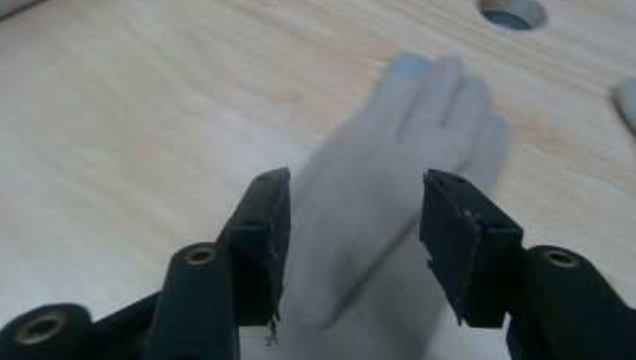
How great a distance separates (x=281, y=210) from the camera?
90 mm

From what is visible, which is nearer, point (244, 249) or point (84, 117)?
point (244, 249)

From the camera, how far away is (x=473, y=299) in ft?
0.251

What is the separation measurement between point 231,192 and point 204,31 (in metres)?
0.130

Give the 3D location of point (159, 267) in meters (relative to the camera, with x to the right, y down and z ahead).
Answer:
(-0.070, 0.038, 0.155)

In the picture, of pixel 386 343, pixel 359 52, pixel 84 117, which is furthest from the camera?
pixel 359 52

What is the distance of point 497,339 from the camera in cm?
13.8

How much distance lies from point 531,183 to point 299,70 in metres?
0.146

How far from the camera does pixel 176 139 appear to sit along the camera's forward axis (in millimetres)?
191

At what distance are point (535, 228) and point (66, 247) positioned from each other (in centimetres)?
21.7

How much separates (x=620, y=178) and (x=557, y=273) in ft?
0.531

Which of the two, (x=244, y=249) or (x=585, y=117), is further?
(x=585, y=117)

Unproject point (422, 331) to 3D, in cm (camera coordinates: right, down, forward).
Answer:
(4.2, 6.1, 14.0)

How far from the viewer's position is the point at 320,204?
0.162m

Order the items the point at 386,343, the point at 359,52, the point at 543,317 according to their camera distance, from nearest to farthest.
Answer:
the point at 543,317 < the point at 386,343 < the point at 359,52

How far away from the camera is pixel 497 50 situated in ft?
0.753

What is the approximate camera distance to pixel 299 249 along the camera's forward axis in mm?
153

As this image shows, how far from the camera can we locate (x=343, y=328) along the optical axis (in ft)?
0.461

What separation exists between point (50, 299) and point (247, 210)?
0.125 meters

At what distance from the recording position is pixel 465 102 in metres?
0.193

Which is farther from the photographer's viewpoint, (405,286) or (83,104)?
(83,104)

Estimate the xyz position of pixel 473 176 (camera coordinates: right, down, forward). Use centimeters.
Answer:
(7.9, -0.2, 17.7)

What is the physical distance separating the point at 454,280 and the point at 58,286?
0.160m
